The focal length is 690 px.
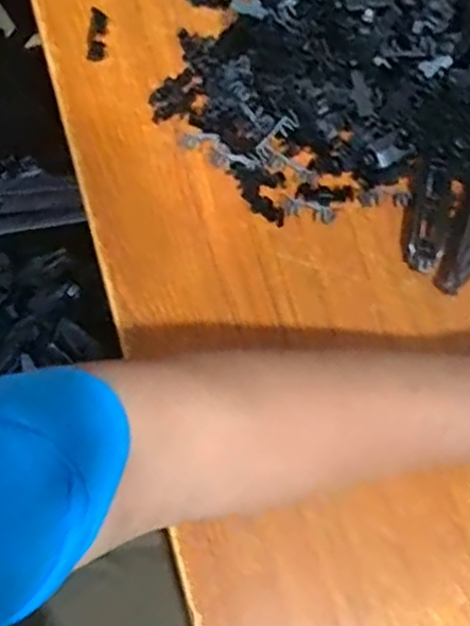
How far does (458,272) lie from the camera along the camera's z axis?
16.15 inches

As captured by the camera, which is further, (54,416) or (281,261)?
(281,261)

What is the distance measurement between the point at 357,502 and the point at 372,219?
17.2 centimetres

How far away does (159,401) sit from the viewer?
0.285 metres

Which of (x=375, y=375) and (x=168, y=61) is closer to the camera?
(x=375, y=375)

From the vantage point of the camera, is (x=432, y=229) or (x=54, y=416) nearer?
(x=54, y=416)

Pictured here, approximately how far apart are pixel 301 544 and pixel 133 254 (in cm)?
19.2

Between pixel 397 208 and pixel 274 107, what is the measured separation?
97mm

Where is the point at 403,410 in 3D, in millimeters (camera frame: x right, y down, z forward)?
(76, 44, 307)

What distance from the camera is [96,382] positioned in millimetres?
274

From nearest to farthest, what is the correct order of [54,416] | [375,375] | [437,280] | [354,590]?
[54,416]
[375,375]
[354,590]
[437,280]

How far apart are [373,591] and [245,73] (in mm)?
312

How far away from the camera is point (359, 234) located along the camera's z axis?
1.397 feet

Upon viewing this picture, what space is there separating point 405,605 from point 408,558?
0.024m

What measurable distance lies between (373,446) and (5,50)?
959mm

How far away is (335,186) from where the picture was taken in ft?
1.421

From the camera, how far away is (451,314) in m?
0.413

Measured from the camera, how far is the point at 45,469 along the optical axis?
23.7 centimetres

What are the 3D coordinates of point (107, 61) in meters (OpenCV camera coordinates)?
(-0.081, -0.158, 0.451)

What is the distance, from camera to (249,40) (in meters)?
0.436

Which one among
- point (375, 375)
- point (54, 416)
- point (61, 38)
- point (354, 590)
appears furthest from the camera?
point (61, 38)

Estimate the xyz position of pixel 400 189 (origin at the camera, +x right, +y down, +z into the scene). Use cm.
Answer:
(10.2, -7.6, 43.5)

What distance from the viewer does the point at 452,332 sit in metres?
0.411
